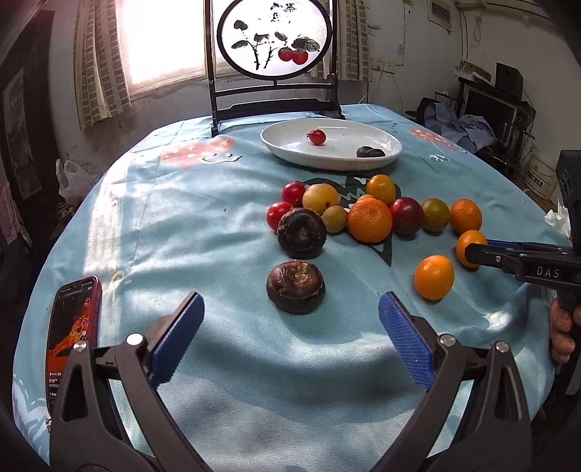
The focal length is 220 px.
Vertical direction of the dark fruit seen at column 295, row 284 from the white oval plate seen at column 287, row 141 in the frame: down
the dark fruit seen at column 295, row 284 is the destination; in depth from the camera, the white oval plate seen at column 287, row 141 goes closer
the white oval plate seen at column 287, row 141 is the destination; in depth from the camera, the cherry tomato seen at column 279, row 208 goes farther
